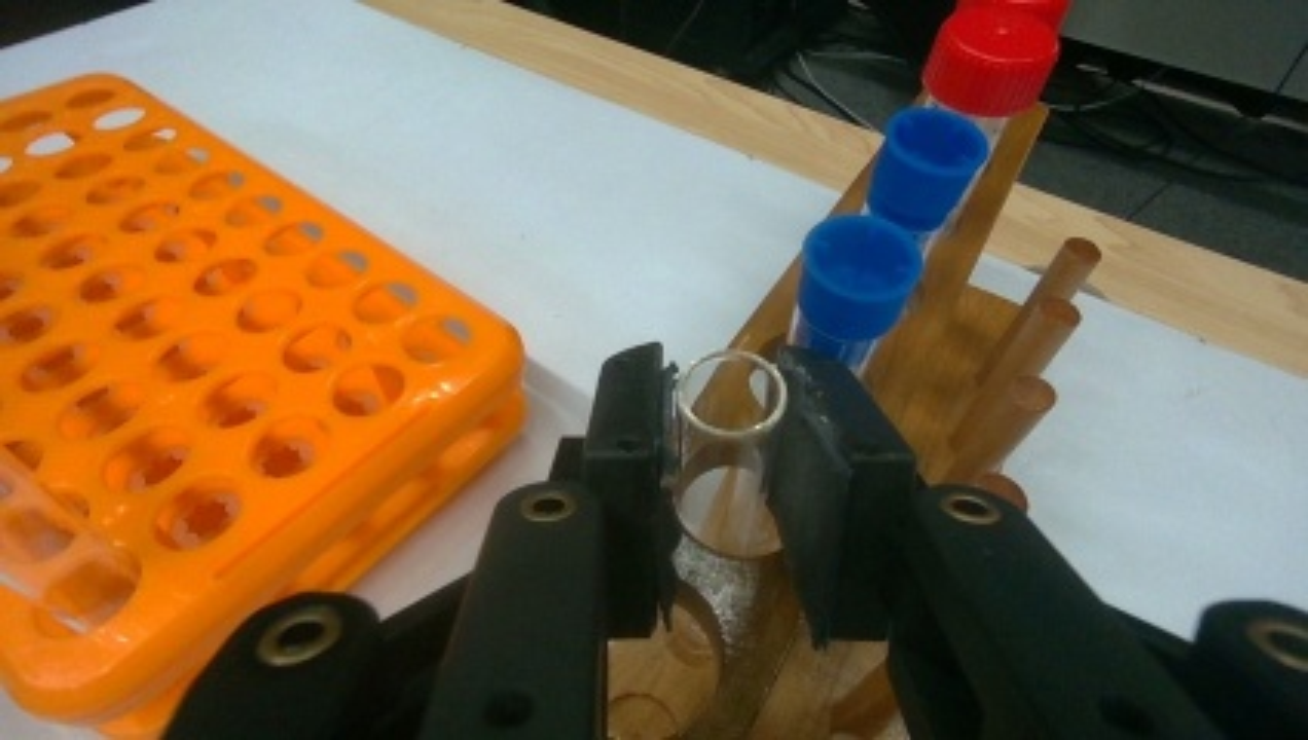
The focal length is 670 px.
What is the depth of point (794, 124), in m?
0.39
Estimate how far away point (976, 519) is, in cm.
6.8
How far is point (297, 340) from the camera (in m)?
0.18
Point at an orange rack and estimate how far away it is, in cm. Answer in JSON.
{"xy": [260, 386], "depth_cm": 16.9}
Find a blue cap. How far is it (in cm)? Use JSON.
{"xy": [933, 155], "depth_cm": 10.5}
